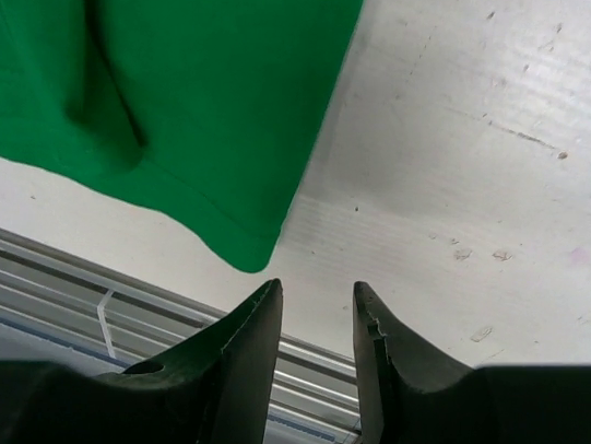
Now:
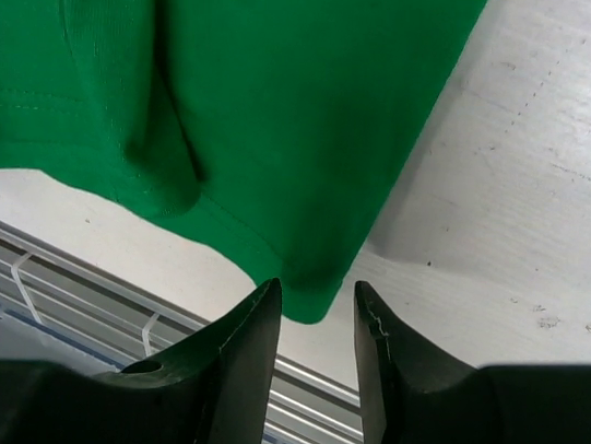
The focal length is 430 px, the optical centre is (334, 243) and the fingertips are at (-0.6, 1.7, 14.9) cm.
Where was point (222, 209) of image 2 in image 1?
[164, 171]
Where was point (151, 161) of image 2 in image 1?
[91, 123]
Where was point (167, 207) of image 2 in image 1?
[110, 166]
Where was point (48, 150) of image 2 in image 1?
out of view
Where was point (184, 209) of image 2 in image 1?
[126, 168]
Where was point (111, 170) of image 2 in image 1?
[52, 131]
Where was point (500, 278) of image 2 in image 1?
[418, 216]
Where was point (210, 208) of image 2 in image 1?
[152, 170]
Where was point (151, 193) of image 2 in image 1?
[93, 152]
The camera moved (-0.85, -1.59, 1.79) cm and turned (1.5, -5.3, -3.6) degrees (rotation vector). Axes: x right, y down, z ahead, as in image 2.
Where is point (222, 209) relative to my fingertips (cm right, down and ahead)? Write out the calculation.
In image 1: (164, 171)
Lens distortion: small
With the camera's turn undone = (164, 171) rotated by (-1.5, 5.3, 3.6) degrees = (213, 176)
Shift in y = 176 - 209 = -33 px
Pixels from centre = 176 - 243 = -67 px
Depth = (focal length · move down - pixels from centre · move ahead) / shift = (430 · (-1.59) - (-67) · 1.79) / (-33) = (-683.7 - (-119.93)) / (-33) = -563.77 / (-33) = 17.1 cm
Right of the camera = (x - centre x) · depth / focal length = (222 - 334) · 17.1 / 430 = -4.5 cm
Down from the camera = (y - centre y) · depth / focal length = (209 - 243) · 17.1 / 430 = -1.4 cm
Offset = (right, down, depth) - fingertips = (-4.5, -1.4, 17.1) - (-0.6, 1.7, 14.9) = (-3.9, -3.1, 2.2) cm
Between the fingers? no
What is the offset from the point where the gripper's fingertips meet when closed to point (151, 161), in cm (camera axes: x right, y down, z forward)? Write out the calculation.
In image 1: (91, 123)
Lens distortion: small
With the camera's turn undone = (91, 123) rotated by (-1.5, 5.3, 3.6) degrees = (150, 127)
Shift in y = 127 - 161 = -34 px
Pixels from centre = 127 - 243 = -116 px
Depth = (focal length · move down - pixels from centre · move ahead) / shift = (430 · (-1.59) - (-116) · 1.79) / (-34) = (-683.7 - (-207.64)) / (-34) = -476.06 / (-34) = 14.0 cm
Right of the camera = (x - centre x) · depth / focal length = (151 - 334) · 14.0 / 430 = -6.0 cm
Down from the camera = (y - centre y) · depth / focal length = (161 - 243) · 14.0 / 430 = -2.7 cm
Offset = (right, down, depth) - fingertips = (-6.0, -2.7, 14.0) - (-0.6, 1.7, 14.9) = (-5.4, -4.4, -0.9) cm
Between the fingers? no
